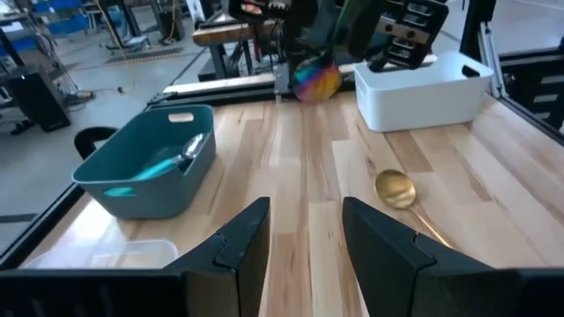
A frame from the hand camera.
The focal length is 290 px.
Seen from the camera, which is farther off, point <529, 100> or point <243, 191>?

Point <529, 100>

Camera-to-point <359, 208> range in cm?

9.3 cm

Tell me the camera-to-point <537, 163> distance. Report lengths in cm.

37.4 cm

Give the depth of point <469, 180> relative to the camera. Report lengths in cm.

36.7 cm

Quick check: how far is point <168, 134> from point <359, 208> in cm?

49.3 cm

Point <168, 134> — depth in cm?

52.2 cm

